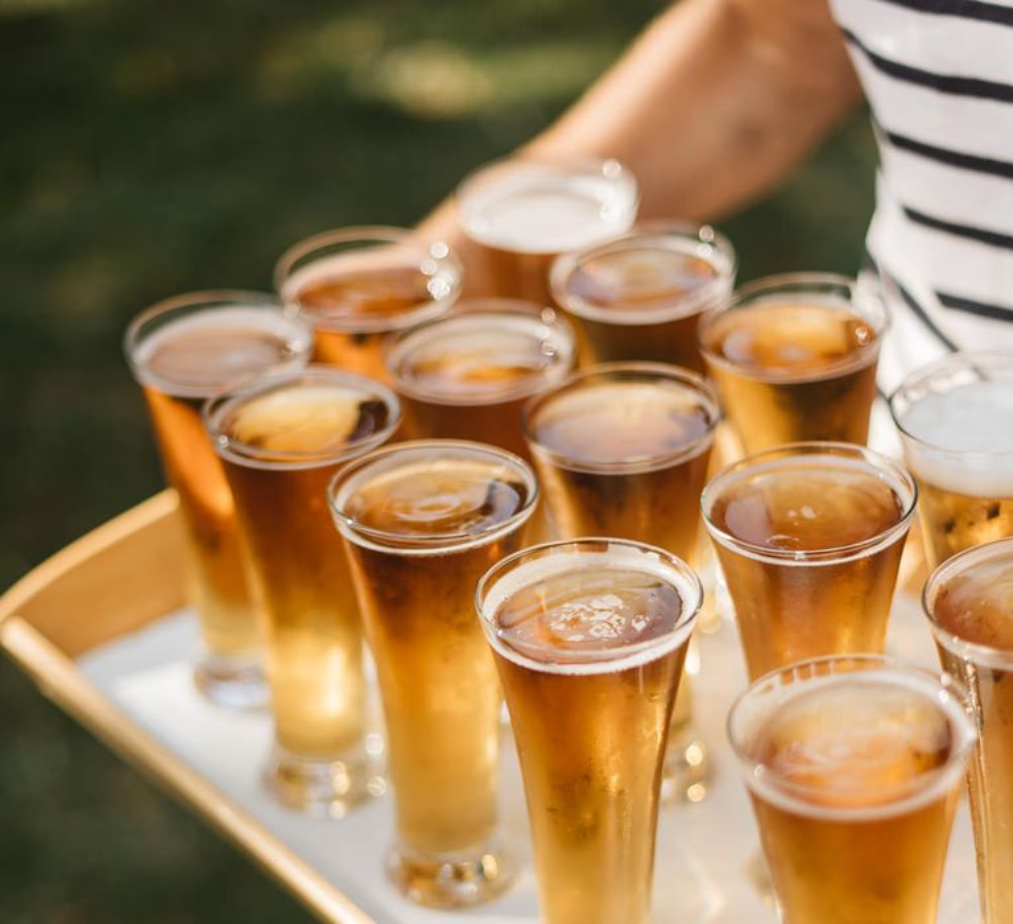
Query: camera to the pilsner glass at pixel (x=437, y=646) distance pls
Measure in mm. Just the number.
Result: 938
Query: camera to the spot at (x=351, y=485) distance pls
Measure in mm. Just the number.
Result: 975
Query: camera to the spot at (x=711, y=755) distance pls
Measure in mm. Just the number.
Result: 1044
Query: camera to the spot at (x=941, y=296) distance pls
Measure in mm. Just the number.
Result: 1175
